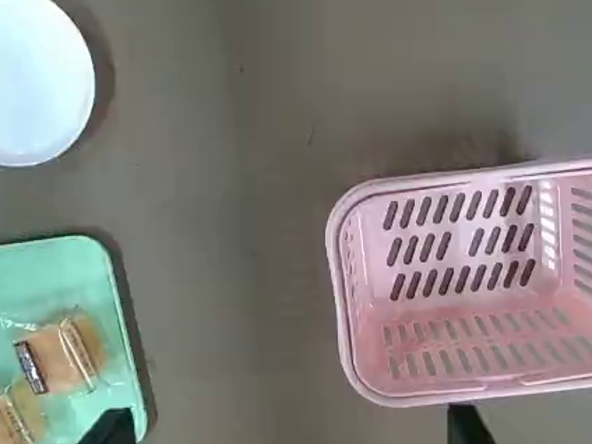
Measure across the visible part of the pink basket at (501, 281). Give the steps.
True span: about 19.6 cm
Opposite edges: (490, 169), (513, 394)
Apparent span = sqrt((513 - 490)^2 + (394 - 169)^2) = 226 px
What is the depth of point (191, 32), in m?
0.560
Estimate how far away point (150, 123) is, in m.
0.580
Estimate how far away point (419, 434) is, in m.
0.643
